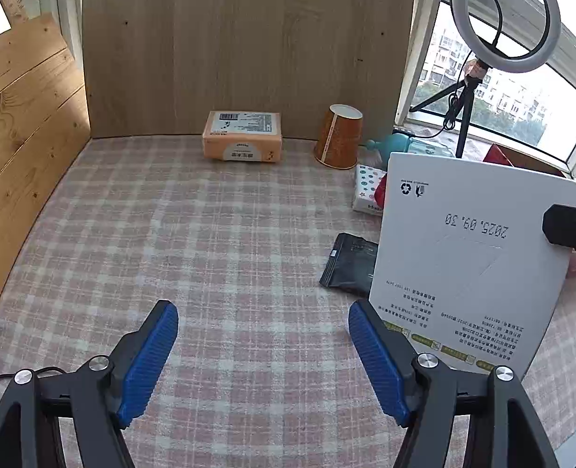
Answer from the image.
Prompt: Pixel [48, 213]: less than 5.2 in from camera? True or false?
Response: false

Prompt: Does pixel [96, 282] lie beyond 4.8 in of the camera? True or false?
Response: true

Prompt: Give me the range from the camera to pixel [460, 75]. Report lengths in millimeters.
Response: Depth: 421 mm.

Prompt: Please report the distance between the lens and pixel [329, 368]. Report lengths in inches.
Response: 9.5 in or so.

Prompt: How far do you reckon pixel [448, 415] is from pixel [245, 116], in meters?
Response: Around 0.433 m, point to point.

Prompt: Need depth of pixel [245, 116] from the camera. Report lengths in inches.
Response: About 16.1 in from the camera.

